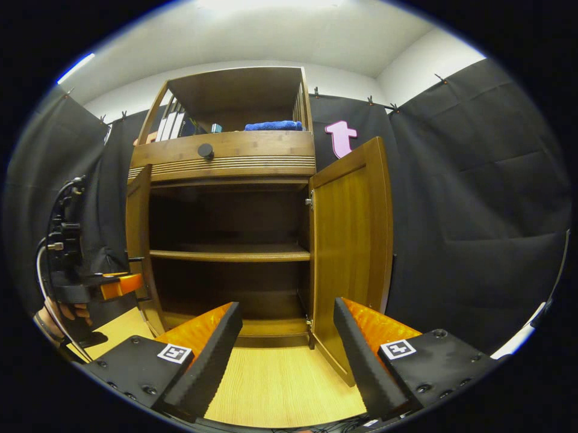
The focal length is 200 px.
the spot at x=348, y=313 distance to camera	11.7 cm
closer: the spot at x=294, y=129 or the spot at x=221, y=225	the spot at x=294, y=129
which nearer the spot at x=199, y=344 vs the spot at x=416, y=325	the spot at x=199, y=344
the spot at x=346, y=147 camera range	94.0 cm
